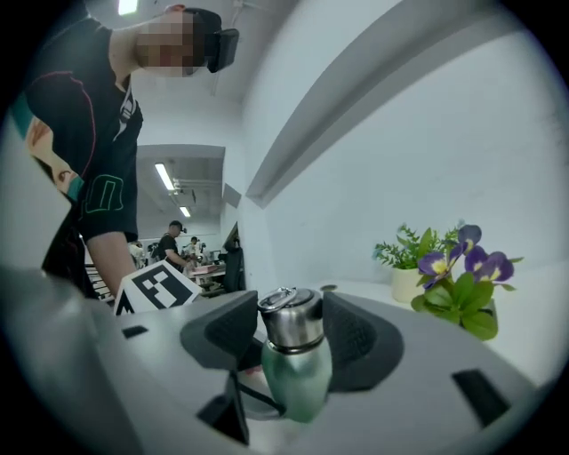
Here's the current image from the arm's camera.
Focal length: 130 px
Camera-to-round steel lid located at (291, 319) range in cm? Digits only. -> 8.9
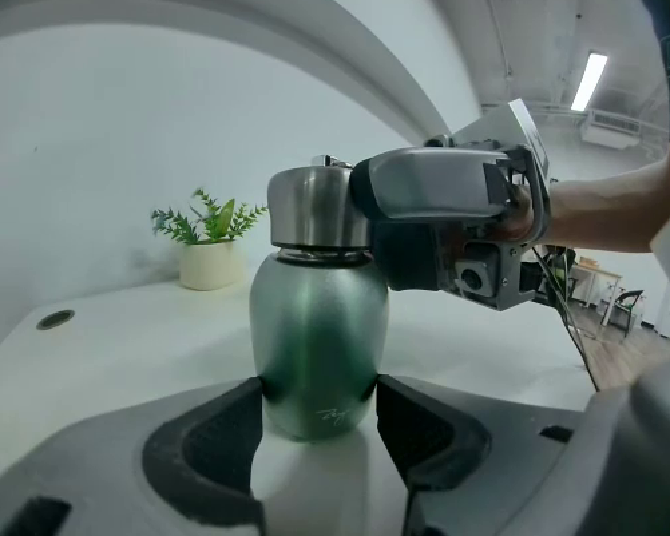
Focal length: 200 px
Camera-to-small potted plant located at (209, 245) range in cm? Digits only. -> 30.3
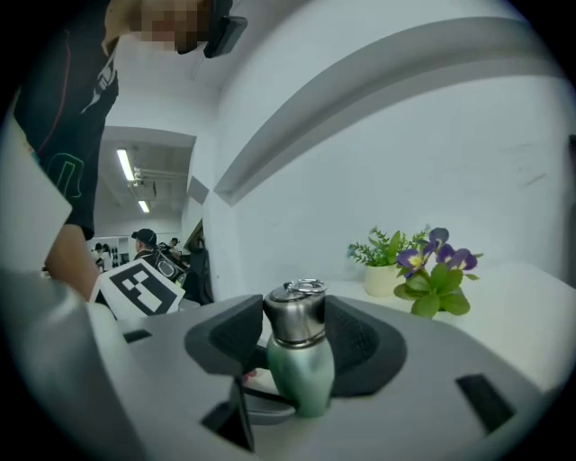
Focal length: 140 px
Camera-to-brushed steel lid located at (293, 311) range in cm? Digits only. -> 9.0
